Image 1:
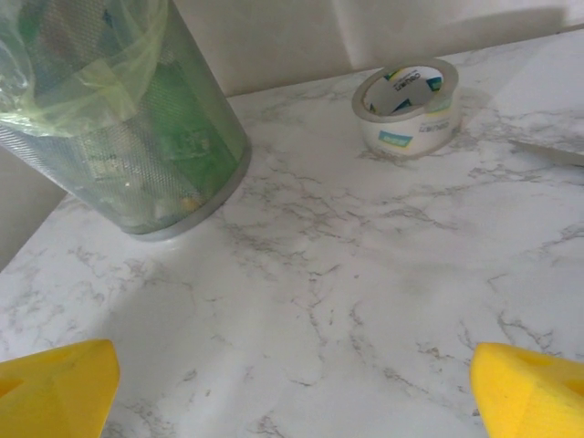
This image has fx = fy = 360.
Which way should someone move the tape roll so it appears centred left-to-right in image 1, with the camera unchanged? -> Left.
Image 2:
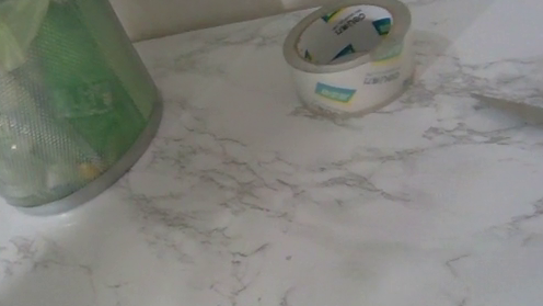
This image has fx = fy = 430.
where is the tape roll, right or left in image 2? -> Right.
